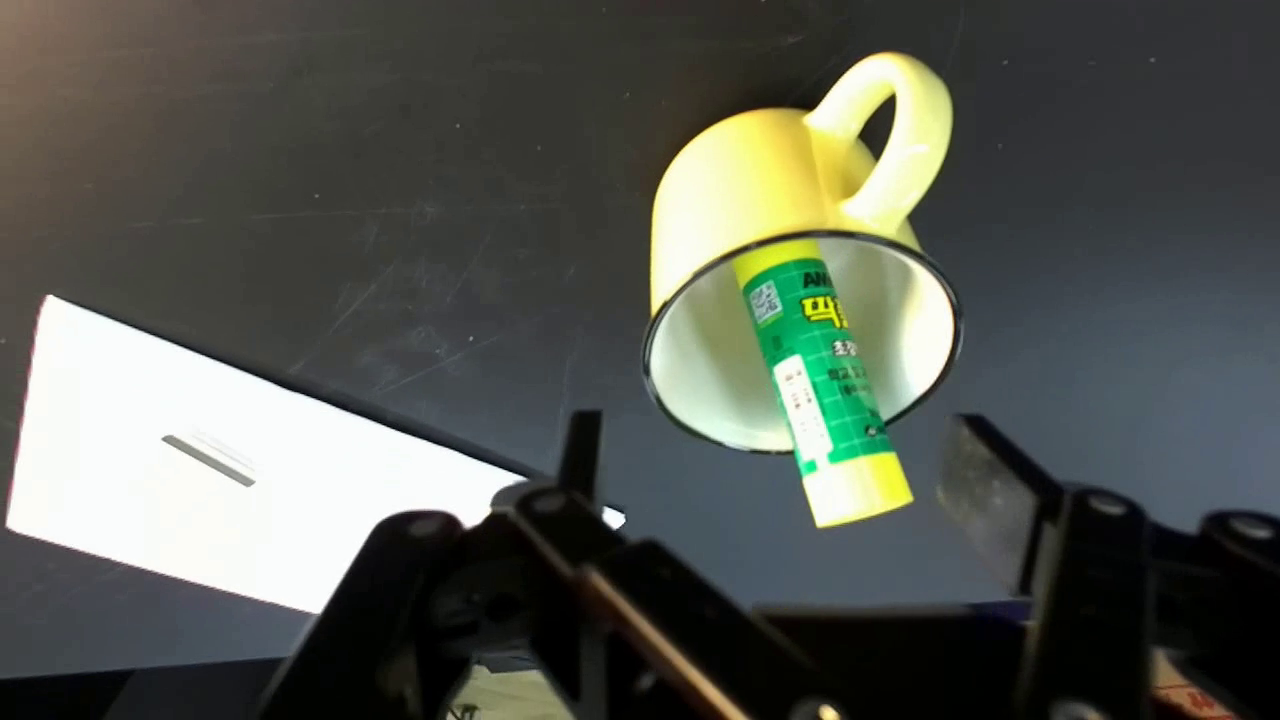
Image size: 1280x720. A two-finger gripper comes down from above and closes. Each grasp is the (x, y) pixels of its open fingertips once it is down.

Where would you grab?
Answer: [[776, 464], [913, 444]]

